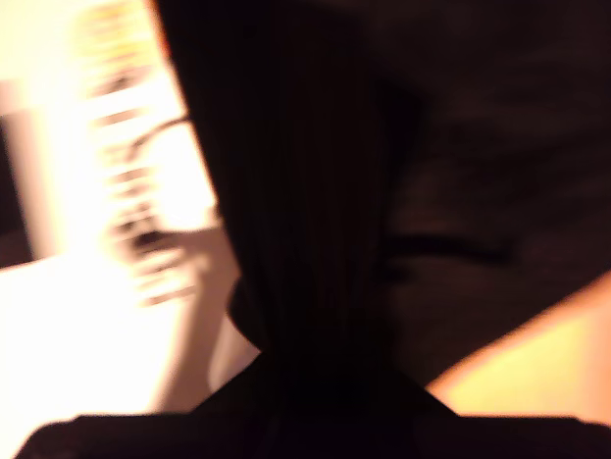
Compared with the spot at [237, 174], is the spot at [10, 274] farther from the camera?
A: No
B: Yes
B
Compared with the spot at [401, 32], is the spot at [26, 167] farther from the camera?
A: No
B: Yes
B
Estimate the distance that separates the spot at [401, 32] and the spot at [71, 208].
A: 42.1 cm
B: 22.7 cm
B
